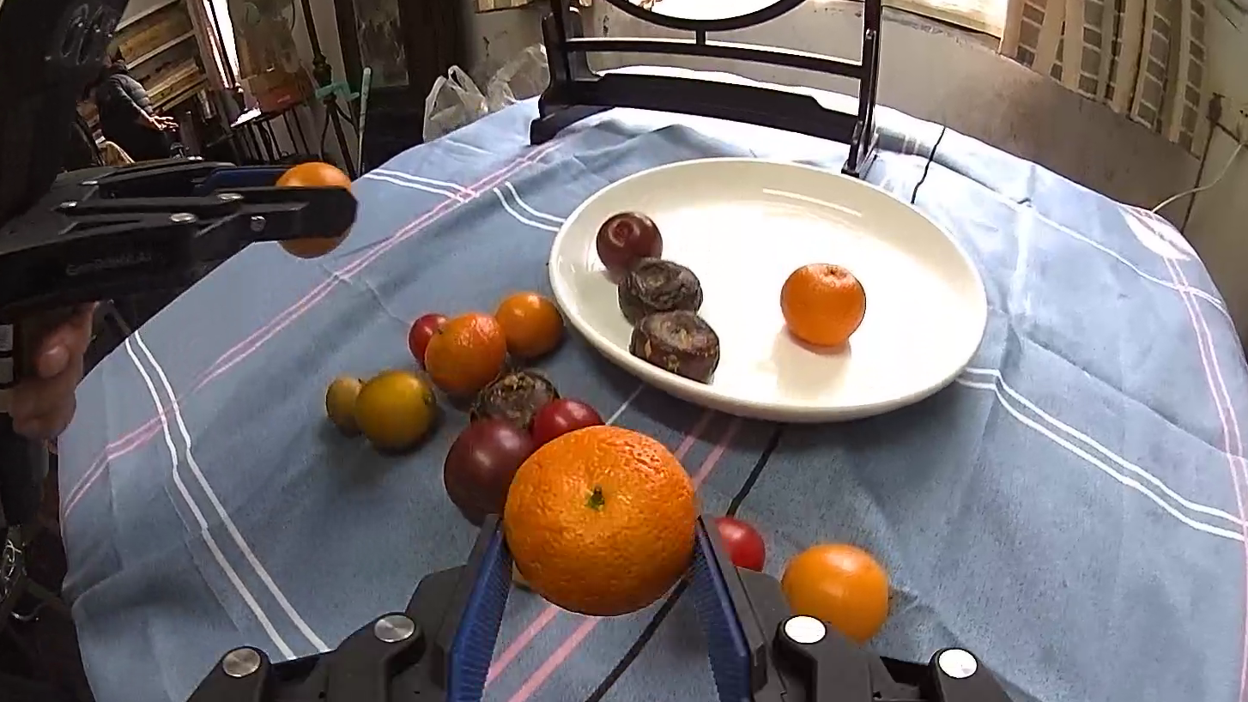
Would you mind estimating how wide the large orange at (467, 351) is?
1: 42mm
2: 87mm
3: 183mm
4: 20mm
1
How much distance separates the camera from the white oval plate?
1: 352mm
2: 532mm
3: 1217mm
4: 805mm
1
the depth at the large orange at (467, 351)?
1: 116mm
2: 499mm
3: 56mm
4: 241mm
4
